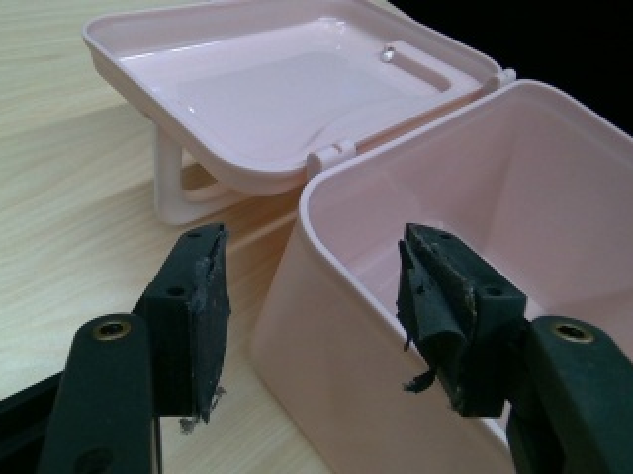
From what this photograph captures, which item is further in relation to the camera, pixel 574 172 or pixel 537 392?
pixel 574 172

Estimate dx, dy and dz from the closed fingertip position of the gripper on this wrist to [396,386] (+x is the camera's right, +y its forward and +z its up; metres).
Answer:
(0.027, 0.032, -0.042)

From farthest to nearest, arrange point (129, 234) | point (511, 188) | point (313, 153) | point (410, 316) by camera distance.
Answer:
point (511, 188), point (129, 234), point (313, 153), point (410, 316)

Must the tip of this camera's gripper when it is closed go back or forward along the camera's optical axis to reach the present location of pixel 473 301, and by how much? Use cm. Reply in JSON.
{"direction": "back", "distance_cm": 3.3}

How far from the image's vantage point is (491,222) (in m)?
0.330

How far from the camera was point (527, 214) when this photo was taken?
310mm

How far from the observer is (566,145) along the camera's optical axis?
0.276 m

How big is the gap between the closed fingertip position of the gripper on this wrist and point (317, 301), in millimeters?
48

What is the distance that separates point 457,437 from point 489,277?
7.2cm

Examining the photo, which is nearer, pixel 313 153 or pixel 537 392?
pixel 537 392

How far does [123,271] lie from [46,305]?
0.045 metres

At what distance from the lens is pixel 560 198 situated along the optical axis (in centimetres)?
29.1

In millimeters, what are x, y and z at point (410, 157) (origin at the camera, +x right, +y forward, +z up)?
(45, 214, 39)

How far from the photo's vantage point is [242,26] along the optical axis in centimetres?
28.8

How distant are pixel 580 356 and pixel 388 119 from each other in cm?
18.4

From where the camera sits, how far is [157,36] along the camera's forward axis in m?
0.245

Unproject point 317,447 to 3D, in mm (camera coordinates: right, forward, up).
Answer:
(0, 216, -106)

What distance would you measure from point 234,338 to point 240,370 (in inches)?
0.74

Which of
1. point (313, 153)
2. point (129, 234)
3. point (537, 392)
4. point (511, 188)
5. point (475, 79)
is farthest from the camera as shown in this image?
point (511, 188)

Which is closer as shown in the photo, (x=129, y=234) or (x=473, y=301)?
(x=473, y=301)

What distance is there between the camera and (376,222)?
0.263m

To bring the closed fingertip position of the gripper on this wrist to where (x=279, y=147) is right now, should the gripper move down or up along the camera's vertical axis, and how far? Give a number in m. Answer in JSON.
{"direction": "up", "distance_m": 0.052}

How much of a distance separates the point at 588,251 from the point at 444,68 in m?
0.153

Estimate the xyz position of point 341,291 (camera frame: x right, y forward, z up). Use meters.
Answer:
(0.008, 0.143, -0.018)

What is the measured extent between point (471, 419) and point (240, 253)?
0.201 m

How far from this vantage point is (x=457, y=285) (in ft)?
0.281

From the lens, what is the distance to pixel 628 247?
0.275m
